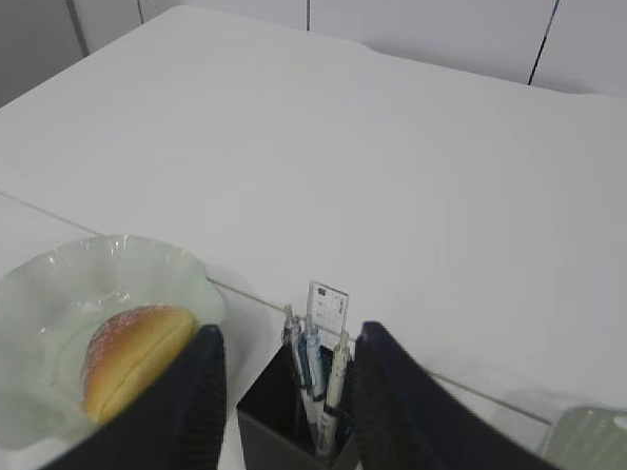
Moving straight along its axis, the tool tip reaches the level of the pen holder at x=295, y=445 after 140 millimeters.
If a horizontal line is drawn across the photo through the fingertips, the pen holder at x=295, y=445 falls below it.
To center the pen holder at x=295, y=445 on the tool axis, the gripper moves 7 millimeters right and 184 millimeters down.
